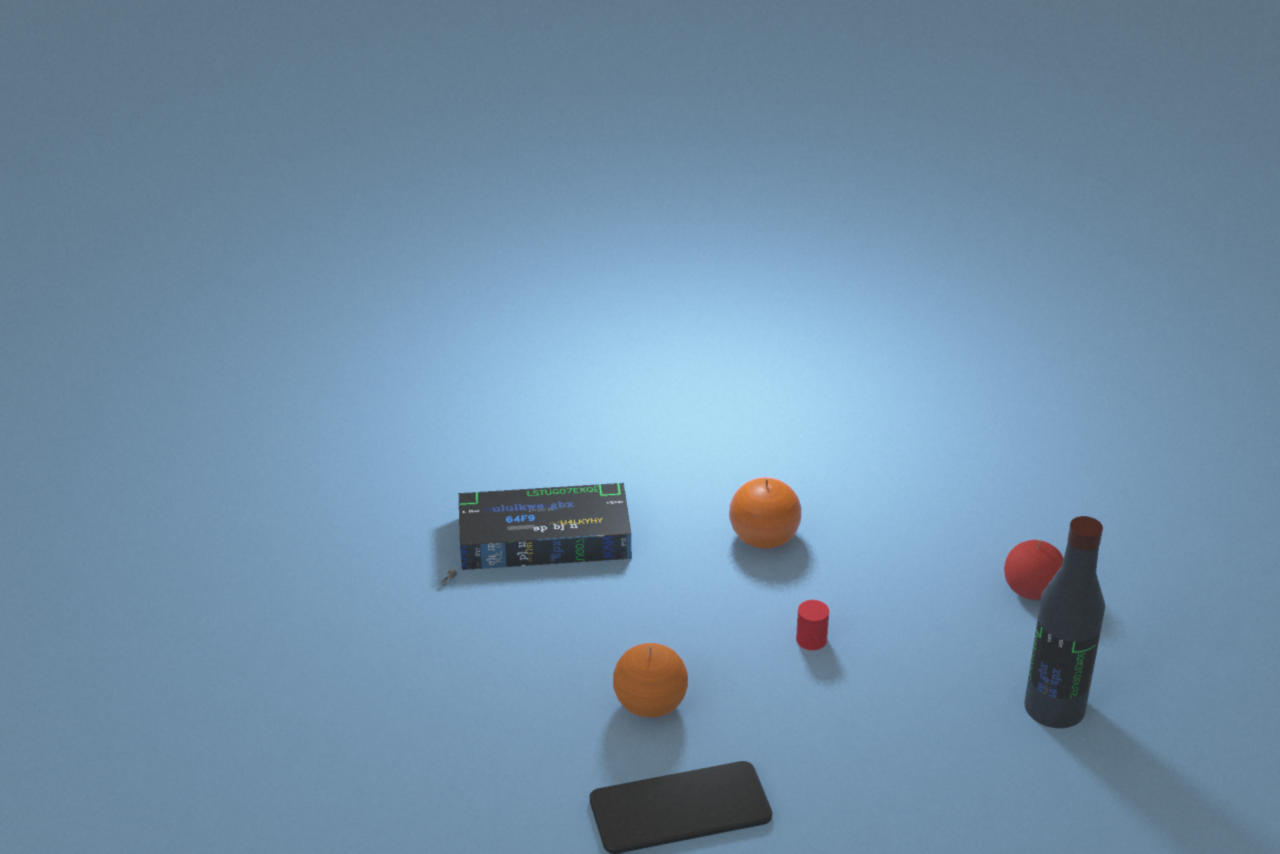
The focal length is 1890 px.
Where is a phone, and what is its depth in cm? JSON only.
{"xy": [679, 807], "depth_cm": 175.6}
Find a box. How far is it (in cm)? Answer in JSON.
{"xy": [544, 526], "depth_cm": 204.5}
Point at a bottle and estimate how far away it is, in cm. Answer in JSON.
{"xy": [1067, 632], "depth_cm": 177.4}
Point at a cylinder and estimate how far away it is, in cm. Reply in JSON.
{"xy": [812, 624], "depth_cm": 191.7}
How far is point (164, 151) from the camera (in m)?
2.813
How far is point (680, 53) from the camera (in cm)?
307.5
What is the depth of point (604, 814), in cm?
175.0
